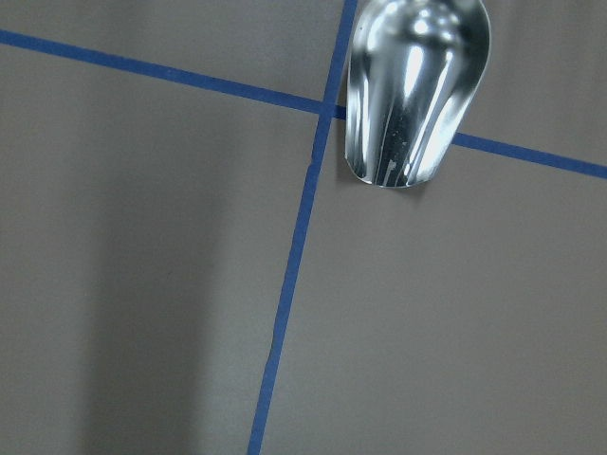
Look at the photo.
the metal scoop distance from lens ... 31 centimeters
the spot at pixel (x=189, y=89) → the spot at pixel (x=56, y=183) length ... 12 centimeters
